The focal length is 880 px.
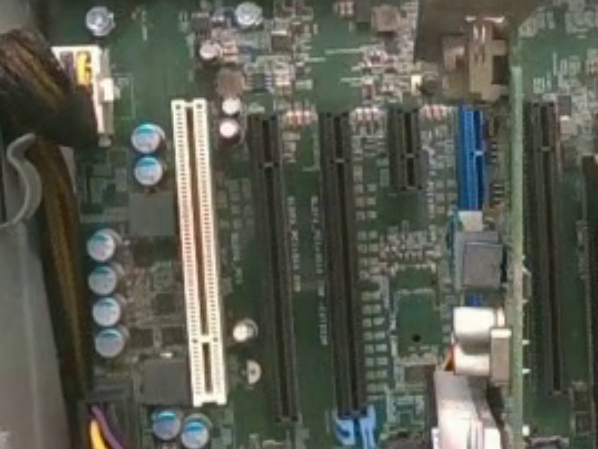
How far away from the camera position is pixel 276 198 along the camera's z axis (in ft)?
0.845

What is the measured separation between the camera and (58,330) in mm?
256

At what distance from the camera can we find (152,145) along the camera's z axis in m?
0.253

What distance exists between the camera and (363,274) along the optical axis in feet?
0.864

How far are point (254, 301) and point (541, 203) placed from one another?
0.091 metres

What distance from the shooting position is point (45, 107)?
194 mm

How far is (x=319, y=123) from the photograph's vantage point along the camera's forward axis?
0.255 metres

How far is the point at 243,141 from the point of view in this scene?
25.9cm

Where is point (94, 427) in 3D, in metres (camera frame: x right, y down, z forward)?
(-0.053, 0.053, 0.239)

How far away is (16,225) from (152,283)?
4.7 cm

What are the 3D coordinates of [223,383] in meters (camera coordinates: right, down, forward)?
(-0.020, 0.044, 0.251)

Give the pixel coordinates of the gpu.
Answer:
(470, 401)

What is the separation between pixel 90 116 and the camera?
8.15 inches

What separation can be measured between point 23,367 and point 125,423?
0.100 feet

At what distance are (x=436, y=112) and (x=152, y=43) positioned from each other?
0.279 feet
